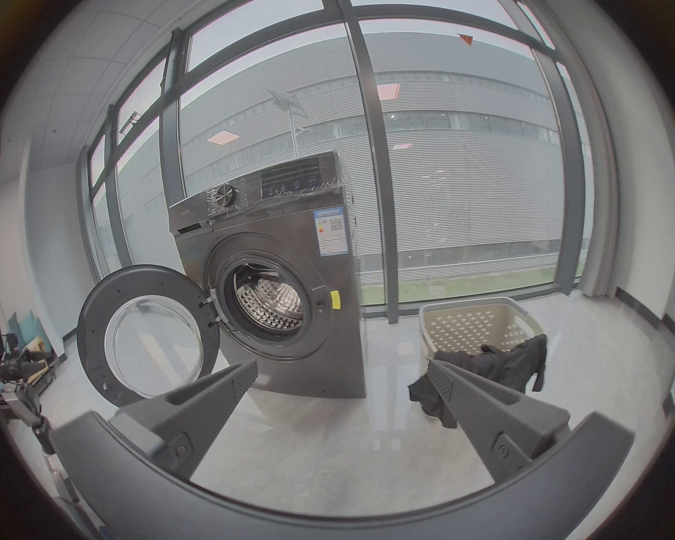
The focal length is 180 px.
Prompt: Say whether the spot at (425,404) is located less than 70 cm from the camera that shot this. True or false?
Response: True

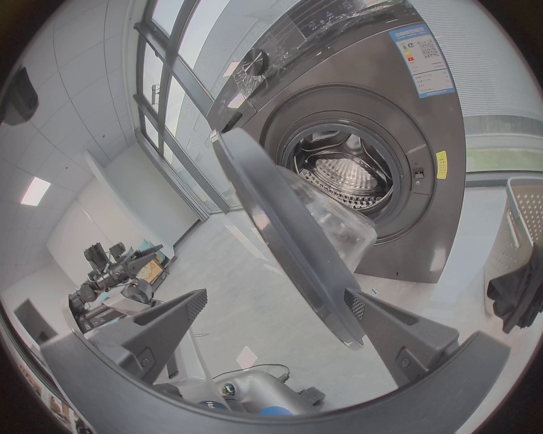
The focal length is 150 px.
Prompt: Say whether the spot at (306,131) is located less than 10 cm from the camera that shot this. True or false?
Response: False

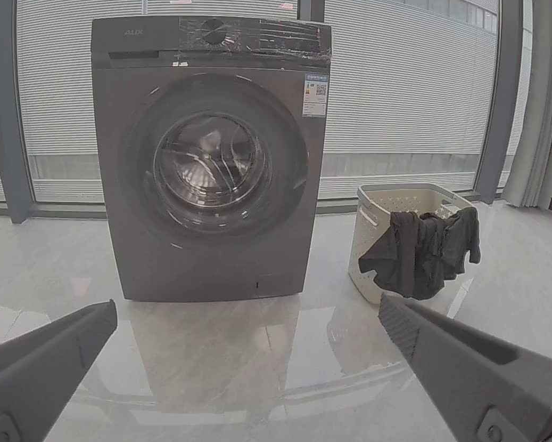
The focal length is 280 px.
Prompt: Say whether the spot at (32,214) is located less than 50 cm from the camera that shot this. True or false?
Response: False

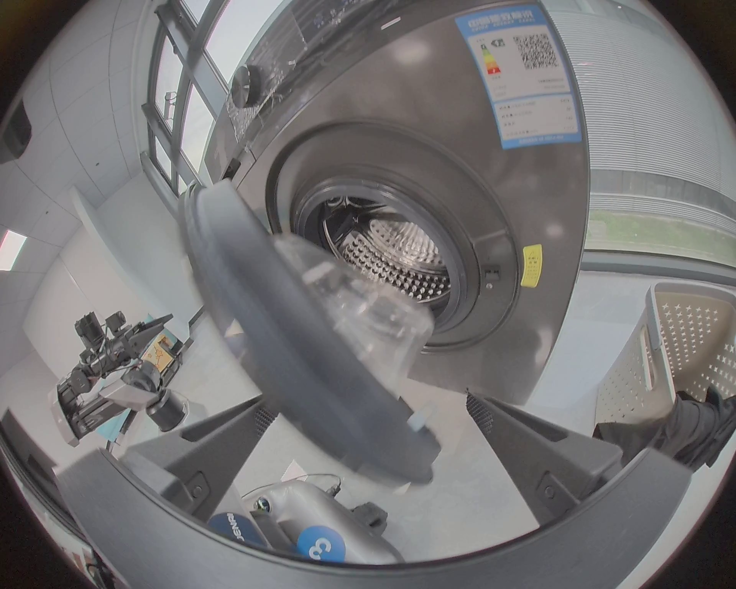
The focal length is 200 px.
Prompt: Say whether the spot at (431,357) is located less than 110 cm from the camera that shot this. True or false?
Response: True

